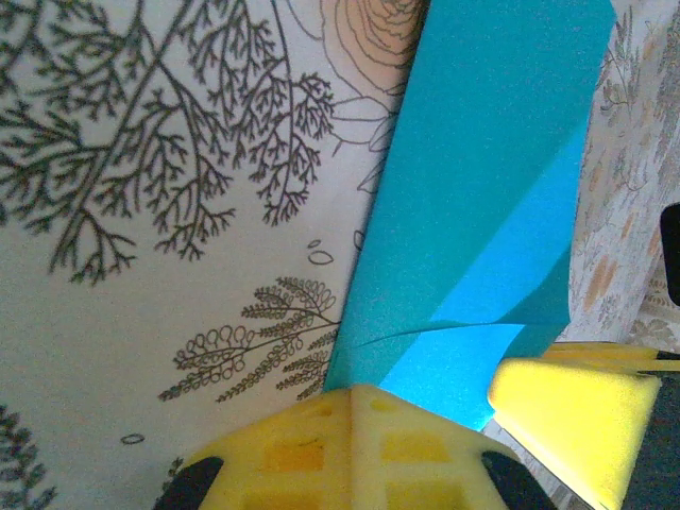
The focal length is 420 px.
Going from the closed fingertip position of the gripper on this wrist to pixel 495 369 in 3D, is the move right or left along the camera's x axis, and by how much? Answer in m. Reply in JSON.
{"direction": "right", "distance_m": 0.046}

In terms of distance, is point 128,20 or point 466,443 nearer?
point 128,20

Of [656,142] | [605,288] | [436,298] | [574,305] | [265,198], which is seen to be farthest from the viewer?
[605,288]

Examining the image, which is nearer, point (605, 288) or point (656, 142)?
point (656, 142)

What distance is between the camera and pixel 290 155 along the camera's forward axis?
2.46 inches

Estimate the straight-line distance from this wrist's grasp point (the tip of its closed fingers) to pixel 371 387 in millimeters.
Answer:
8

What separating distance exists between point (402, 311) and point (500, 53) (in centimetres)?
6.2

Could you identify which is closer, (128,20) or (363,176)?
(128,20)

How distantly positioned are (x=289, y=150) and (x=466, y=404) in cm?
10.0

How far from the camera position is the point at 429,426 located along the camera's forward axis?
0.236 ft

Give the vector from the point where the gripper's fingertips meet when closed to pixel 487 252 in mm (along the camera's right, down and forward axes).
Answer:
(38, -35, 20)

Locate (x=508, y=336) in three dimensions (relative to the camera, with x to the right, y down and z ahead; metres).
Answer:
(0.051, 0.025, 0.128)

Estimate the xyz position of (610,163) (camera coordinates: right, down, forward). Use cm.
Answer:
(13.1, -4.6, 20.1)

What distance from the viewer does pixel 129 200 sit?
1.88 inches

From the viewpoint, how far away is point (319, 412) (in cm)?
7.8

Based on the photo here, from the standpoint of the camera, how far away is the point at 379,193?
8.0 centimetres

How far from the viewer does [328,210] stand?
7.2 cm

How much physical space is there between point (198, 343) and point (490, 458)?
4.7 cm

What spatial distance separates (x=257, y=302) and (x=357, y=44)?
4.4 cm

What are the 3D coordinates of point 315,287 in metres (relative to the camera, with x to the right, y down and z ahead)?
(-0.005, 0.006, 0.075)

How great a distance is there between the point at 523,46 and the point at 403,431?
89 millimetres

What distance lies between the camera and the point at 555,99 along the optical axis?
11.4 centimetres

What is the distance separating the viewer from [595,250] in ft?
0.77

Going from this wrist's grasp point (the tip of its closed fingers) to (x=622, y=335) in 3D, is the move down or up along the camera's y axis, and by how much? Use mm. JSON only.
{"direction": "down", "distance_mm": 58}

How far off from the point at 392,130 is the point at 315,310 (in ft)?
0.12

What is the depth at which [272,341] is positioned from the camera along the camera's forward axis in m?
0.07

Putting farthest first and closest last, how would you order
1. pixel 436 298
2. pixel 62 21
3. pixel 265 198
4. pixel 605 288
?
1. pixel 605 288
2. pixel 436 298
3. pixel 265 198
4. pixel 62 21
